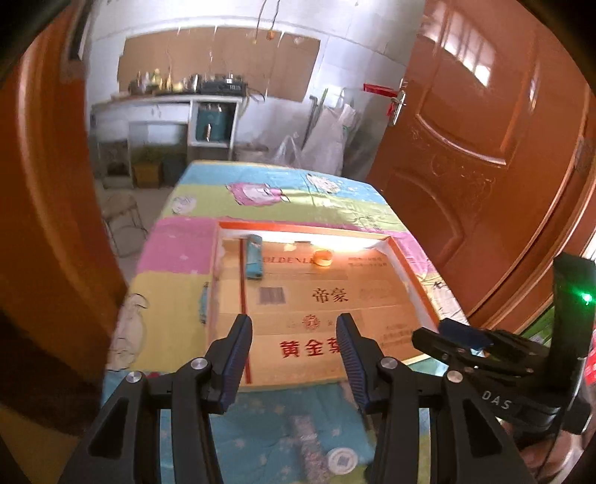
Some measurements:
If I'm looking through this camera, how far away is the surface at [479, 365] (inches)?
Its depth is about 4.0 in.

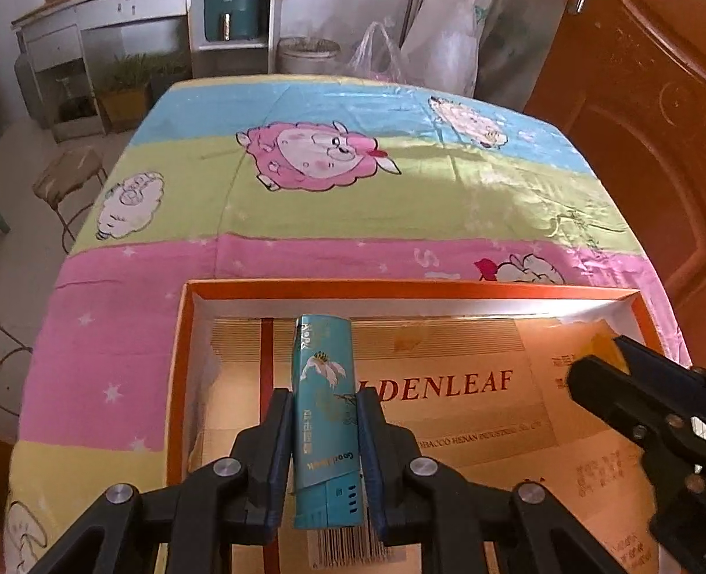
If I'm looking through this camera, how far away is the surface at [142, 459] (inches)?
Its depth is about 5.1 in.

